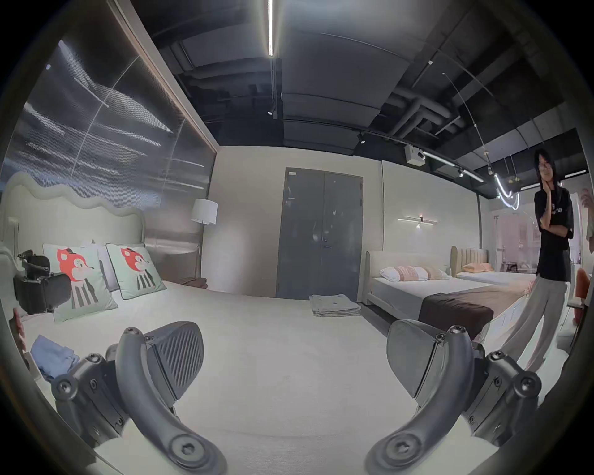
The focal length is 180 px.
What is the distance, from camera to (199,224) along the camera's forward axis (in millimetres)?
2660

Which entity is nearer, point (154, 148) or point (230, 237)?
point (154, 148)

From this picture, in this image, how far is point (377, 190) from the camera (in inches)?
120.69

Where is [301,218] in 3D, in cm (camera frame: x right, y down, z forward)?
(7.3, -34.3, 295.9)

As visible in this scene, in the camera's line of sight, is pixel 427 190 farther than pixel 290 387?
Yes

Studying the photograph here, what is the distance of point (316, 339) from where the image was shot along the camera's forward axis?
0.703m

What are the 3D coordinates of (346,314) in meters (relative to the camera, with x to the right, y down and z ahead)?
(0.306, 0.473, 1.003)

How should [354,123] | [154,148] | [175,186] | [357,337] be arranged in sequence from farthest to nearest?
[354,123] > [175,186] > [154,148] > [357,337]

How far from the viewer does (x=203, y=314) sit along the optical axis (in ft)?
2.661

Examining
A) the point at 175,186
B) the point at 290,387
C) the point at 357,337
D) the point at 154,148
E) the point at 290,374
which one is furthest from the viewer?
the point at 175,186

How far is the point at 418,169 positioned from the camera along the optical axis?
125.37 inches

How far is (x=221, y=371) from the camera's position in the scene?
1.355 ft

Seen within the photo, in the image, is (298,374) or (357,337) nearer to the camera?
(298,374)

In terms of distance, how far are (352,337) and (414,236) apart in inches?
123.61

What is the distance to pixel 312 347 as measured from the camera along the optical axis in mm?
633

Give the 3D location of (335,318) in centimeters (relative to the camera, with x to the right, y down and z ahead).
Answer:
(22.9, 47.9, 96.3)

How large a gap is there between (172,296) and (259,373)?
0.910 metres

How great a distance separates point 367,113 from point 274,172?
1.826 metres

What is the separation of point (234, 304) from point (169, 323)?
479 millimetres

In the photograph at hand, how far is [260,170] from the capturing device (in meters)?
2.963

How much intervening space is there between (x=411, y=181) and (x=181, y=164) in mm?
4175

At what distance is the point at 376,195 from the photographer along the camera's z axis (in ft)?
10.032

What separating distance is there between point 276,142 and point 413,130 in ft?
10.320
